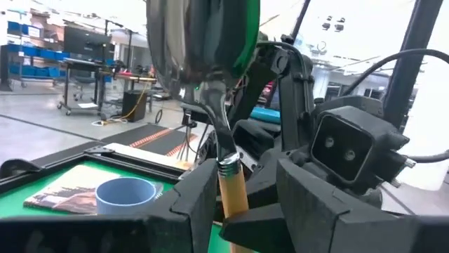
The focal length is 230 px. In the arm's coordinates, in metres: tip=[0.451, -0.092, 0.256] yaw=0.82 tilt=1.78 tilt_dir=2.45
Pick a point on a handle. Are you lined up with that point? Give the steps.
Handle: pixel (231, 193)
Where the gripper would land if it went straight down: below the image
Offset right in the image ≈ -0.002 m
Offset up in the image ≈ 0.016 m
Image right, in the arm's axes = (cos(yaw), sin(yaw)) = (cos(0.82), sin(0.82)) = (0.682, 0.731)
Image up, in the arm's axes = (-sin(yaw), cos(yaw)) = (-0.731, 0.682)
Move = offset right × image right + offset up × image up = -0.002 × (0.682, 0.731) + 0.016 × (-0.731, 0.682) = (-0.013, 0.009) m
New position = tip + move = (0.451, -0.092) + (-0.013, 0.009) = (0.438, -0.083) m
Distance to move = √((-0.013)² + 0.009²) = 0.016 m
Lined up (within 0.02 m)? 0.016 < 0.02, so yes
